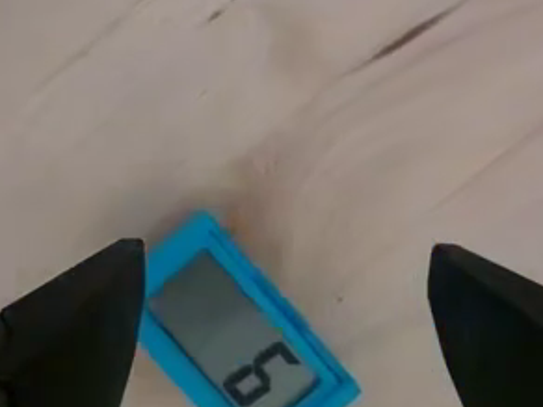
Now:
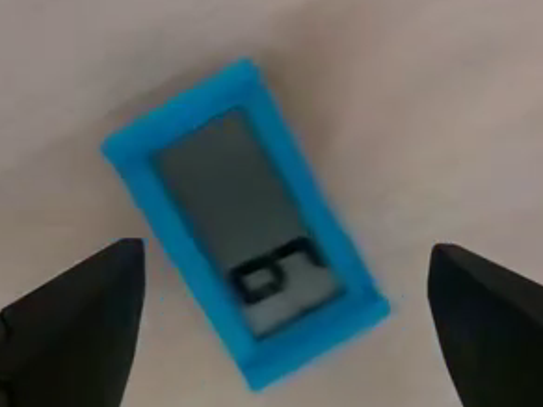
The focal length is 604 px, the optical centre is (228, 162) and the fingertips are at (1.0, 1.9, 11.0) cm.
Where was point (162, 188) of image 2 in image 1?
[158, 326]
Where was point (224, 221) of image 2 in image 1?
[212, 342]
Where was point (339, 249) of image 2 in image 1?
[309, 347]
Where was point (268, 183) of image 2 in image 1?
[239, 305]
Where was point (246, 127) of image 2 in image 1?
[214, 263]
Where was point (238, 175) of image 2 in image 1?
[215, 303]
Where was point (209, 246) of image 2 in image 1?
[203, 364]
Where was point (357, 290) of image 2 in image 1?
[330, 378]
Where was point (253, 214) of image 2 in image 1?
[233, 334]
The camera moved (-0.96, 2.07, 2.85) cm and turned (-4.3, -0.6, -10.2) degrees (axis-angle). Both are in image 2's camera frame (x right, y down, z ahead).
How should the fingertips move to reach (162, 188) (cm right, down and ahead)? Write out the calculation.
Match in image 1: (158, 326)
Lens distortion: small
With the camera's turn undone = (158, 326) rotated by (4.3, 0.6, 10.2) degrees = (142, 264)
Disparity in y = 264 - 188 = 76 px
Pixels from centre = 264 - 162 = 102 px
Depth = (focal length * move down - pixels from centre * move ahead) / disparity = (604 * 2.07 - 102 * 2.85) / 76 = (1250.28 - 290.7) / 76 = 959.58 / 76 = 12.6 cm
Right of the camera = (x - centre x) * depth / focal length = (162 - 228) * 12.6 / 604 = -1.4 cm
Down from the camera = (y - centre y) * depth / focal length = (188 - 162) * 12.6 / 604 = 0.5 cm
From the fingertips = (right, down, depth) - fingertips = (-1.4, 0.5, 12.6) - (1.0, 1.9, 11.0) = (-2.4, -1.4, 1.6) cm
If I closed now, would that point be between the fingertips? no
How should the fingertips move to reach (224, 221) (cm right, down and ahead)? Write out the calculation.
Match in image 1: (212, 342)
Lens distortion: small
With the camera's turn undone = (212, 342) rotated by (4.3, 0.6, 10.2) degrees = (192, 289)
Disparity in y = 289 - 221 = 68 px
Pixels from centre = 289 - 162 = 127 px
Depth = (focal length * move down - pixels from centre * move ahead) / disparity = (604 * 2.07 - 127 * 2.85) / 68 = (1250.28 - 361.95) / 68 = 888.33 / 68 = 13.1 cm
Right of the camera = (x - centre x) * depth / focal length = (224 - 228) * 13.1 / 604 = -0.1 cm
Down from the camera = (y - centre y) * depth / focal length = (221 - 162) * 13.1 / 604 = 1.3 cm
From the fingertips = (right, down, depth) - fingertips = (-0.1, 1.3, 13.1) - (1.0, 1.9, 11.0) = (-1.1, -0.6, 2.1) cm
If I closed now, would that point be between the fingertips? no
